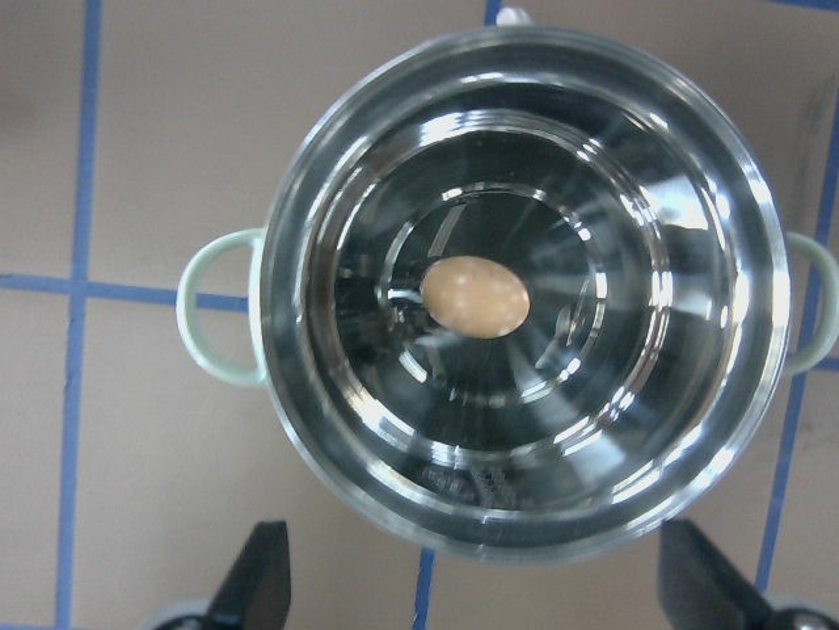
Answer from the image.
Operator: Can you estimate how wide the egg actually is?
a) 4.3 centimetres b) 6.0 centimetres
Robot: b
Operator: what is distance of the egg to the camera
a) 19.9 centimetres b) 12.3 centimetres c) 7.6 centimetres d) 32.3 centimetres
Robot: d
